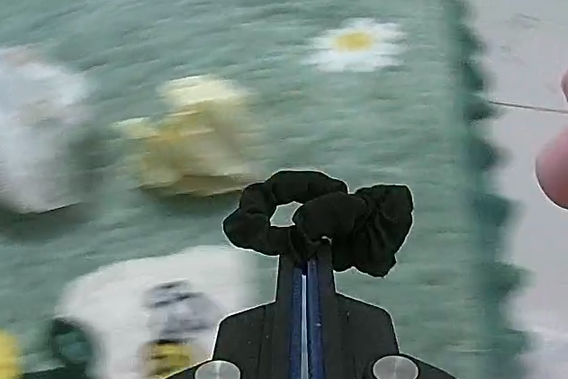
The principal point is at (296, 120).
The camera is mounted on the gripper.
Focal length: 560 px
Estimate the camera-relative 3D coordinates of the crumpled yellow paper ball. Units: centimetres. Axes: x right, y up, z backward.
=> (-5.6, 0.0, -29.3)
position of the black scrunchie wrt camera, x right, y up, z backward, units centimetres?
=> (0.5, -1.8, -12.0)
